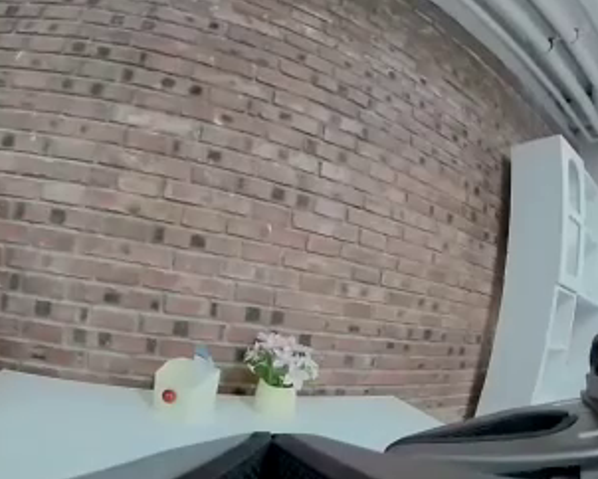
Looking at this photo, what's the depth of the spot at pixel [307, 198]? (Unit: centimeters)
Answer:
87.2
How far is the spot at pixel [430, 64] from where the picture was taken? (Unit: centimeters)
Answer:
117.3
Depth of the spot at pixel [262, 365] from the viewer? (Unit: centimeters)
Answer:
68.3
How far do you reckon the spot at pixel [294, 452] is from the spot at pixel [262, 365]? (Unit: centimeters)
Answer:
65.3
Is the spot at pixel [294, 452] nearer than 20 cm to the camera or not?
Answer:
Yes.
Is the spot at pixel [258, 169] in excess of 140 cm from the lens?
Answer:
No.
